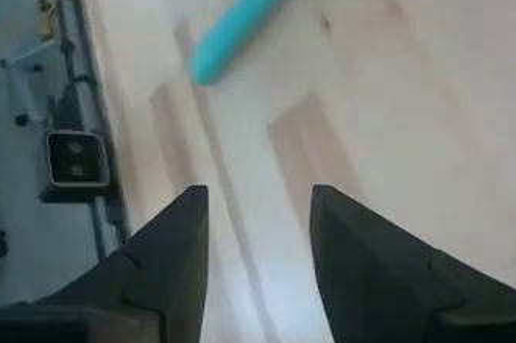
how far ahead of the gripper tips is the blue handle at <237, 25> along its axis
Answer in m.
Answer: 0.171 m forward.
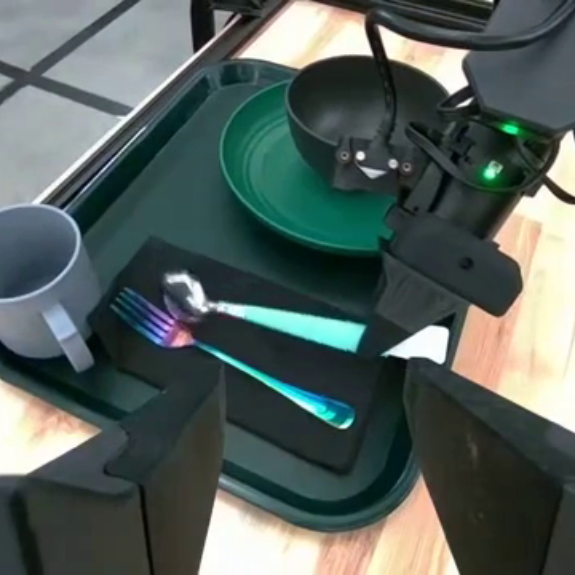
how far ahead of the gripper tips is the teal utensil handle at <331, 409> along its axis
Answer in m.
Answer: 0.231 m forward.
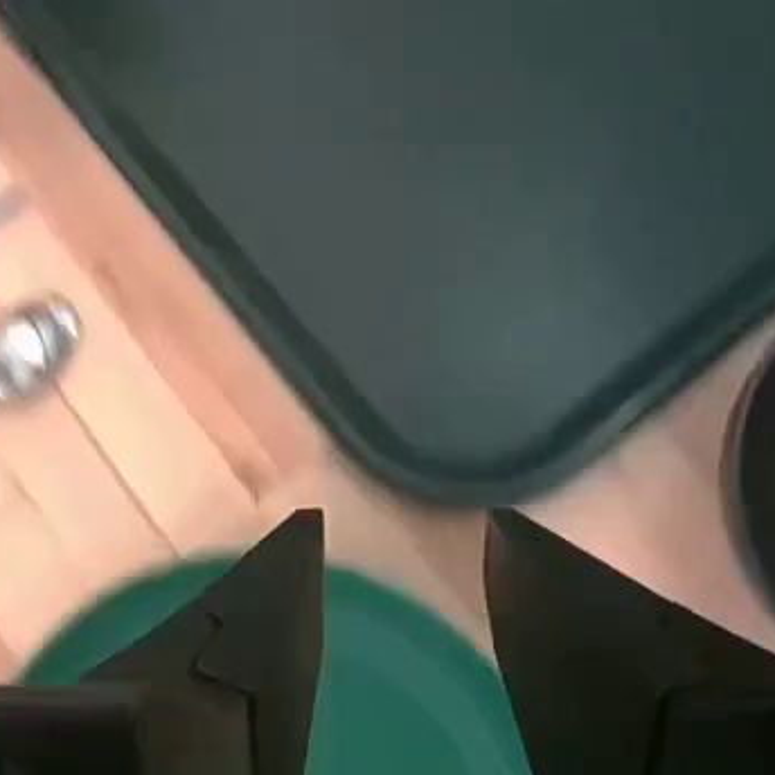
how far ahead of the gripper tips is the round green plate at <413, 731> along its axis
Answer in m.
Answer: 0.139 m forward.
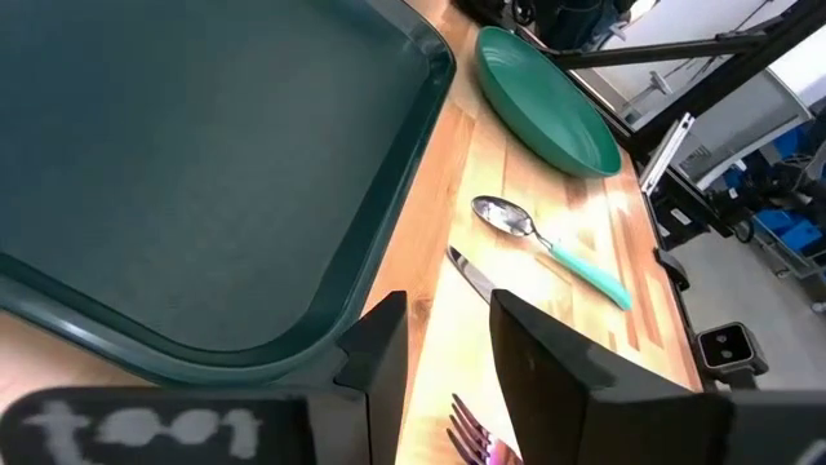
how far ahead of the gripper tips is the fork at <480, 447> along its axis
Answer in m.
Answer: 0.082 m forward.
